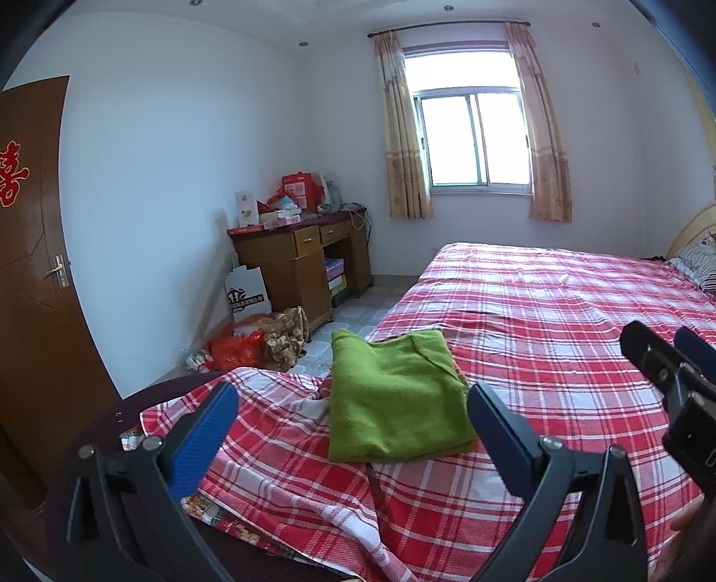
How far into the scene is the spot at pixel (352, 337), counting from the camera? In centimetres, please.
It's about 51.4 cm away.
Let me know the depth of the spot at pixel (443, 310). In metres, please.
About 0.682 m from the camera.
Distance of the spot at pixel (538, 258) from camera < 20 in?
No.
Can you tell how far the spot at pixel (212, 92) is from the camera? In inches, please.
The camera is 57.4 in from the spot at pixel (212, 92).
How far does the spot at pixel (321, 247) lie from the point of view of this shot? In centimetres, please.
It's roughly 190.7 cm from the lens.
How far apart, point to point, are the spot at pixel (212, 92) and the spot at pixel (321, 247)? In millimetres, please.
Close to 1531 mm.
